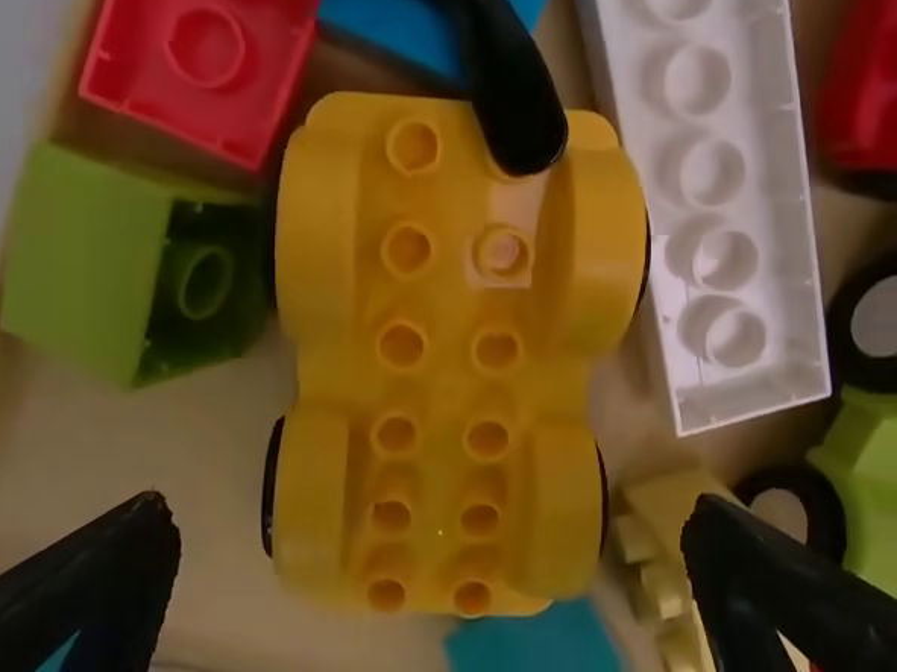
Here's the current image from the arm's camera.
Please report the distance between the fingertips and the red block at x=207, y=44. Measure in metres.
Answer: 0.089
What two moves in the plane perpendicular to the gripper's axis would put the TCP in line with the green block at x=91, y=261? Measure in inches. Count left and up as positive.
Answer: [2.1, 1.6]
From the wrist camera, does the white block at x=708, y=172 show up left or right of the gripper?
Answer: right
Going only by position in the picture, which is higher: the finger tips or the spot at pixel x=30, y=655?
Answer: the finger tips
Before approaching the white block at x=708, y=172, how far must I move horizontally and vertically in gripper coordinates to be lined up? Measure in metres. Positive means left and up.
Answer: [-0.052, 0.048]
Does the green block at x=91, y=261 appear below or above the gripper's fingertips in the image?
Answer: above
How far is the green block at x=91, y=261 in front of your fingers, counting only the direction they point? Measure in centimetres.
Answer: 1.6
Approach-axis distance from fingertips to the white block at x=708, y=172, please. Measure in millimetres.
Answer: 40
